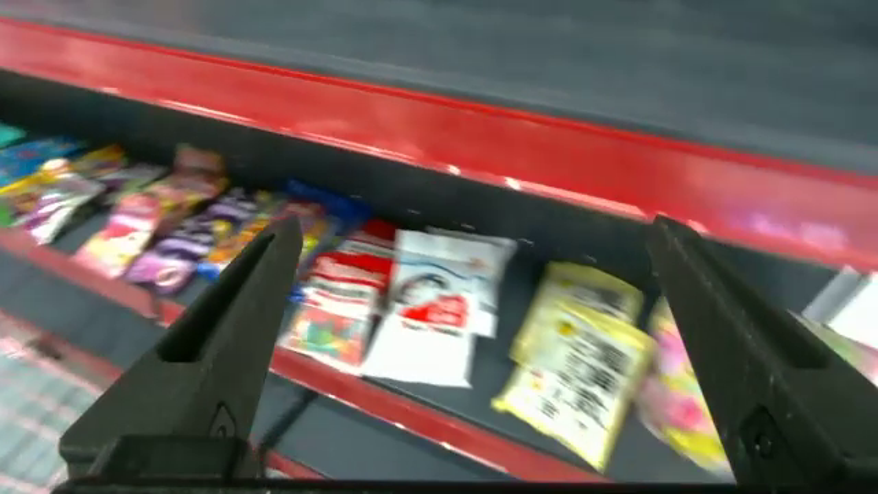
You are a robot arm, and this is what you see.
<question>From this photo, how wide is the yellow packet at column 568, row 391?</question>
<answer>13 cm</answer>
